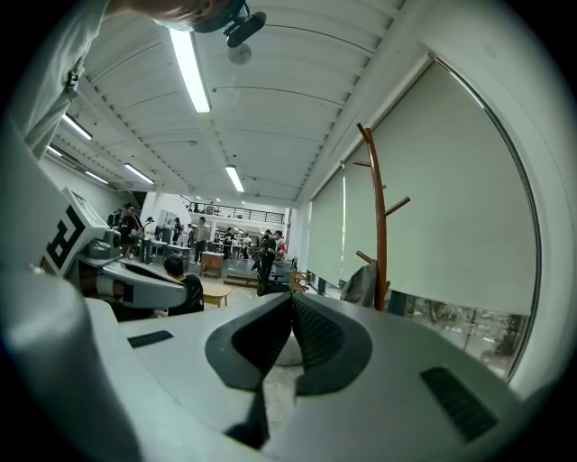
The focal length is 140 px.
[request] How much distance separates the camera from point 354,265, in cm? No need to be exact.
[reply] 142 cm.
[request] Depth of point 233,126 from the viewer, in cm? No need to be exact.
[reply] 175 cm.
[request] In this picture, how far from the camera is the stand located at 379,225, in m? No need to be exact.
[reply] 0.41 m.
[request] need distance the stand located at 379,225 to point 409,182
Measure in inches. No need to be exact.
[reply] 30 in.
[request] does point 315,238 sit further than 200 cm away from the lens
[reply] Yes.
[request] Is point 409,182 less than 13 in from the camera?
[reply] No.
